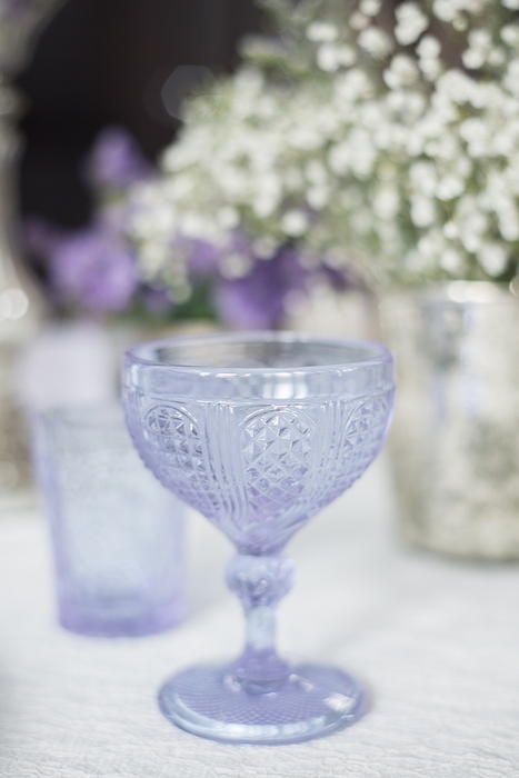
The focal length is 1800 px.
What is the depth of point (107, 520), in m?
0.787
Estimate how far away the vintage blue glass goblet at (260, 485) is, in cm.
68.2
